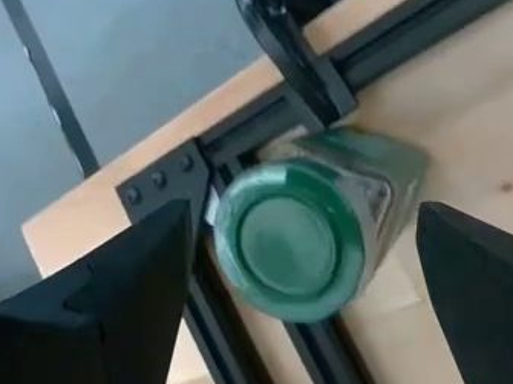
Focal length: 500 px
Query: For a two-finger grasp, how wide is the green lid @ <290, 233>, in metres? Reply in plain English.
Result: Width-wise, the green lid @ <290, 233> comes in at 0.04 m.
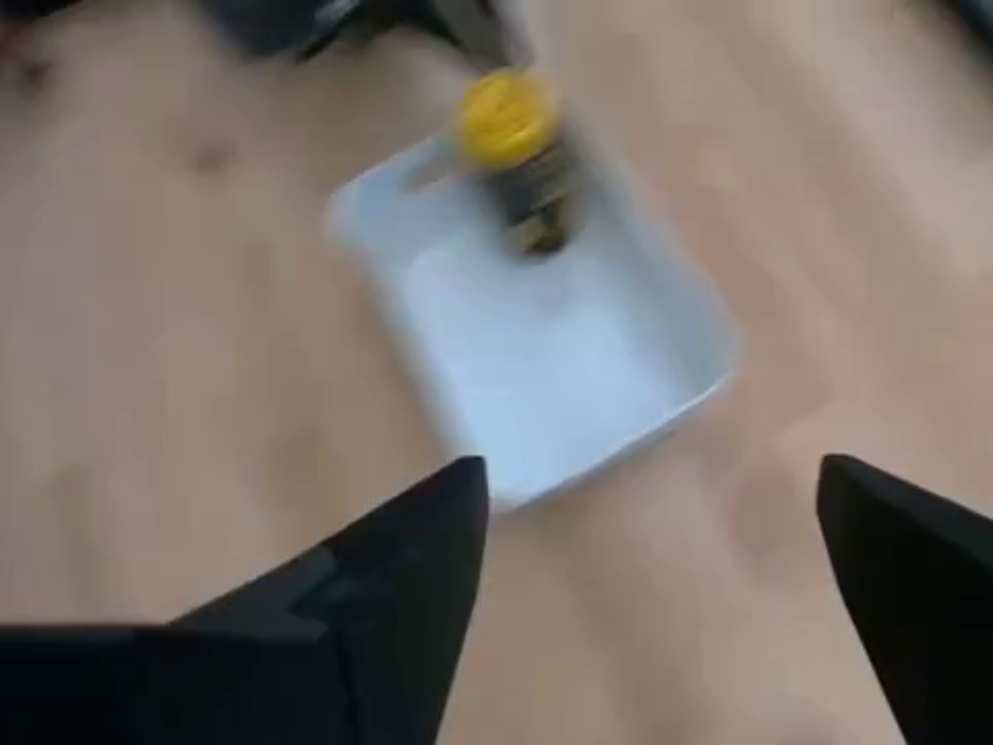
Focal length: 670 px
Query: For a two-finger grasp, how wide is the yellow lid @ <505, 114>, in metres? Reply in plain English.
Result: Width-wise, the yellow lid @ <505, 114> comes in at 0.05 m.
